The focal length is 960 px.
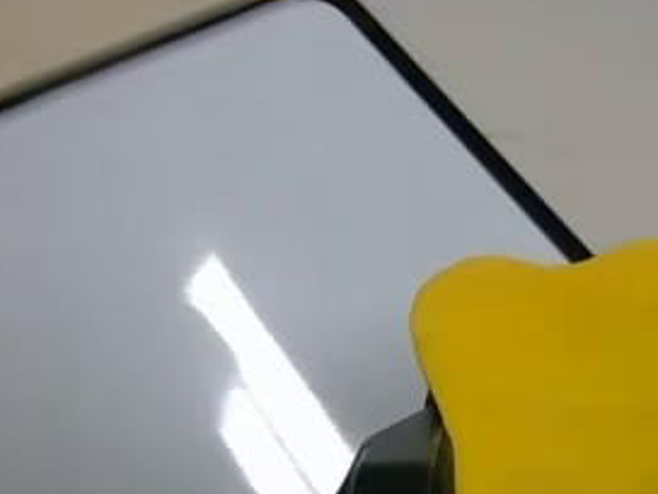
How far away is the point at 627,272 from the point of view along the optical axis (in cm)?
10.0

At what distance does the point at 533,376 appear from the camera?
0.304 ft

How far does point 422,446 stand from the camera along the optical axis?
8.7 cm

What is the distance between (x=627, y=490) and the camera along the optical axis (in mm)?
82

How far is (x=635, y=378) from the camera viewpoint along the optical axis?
0.090 metres

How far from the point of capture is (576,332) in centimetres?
9.5

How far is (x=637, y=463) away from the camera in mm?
84

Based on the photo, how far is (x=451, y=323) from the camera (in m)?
0.100
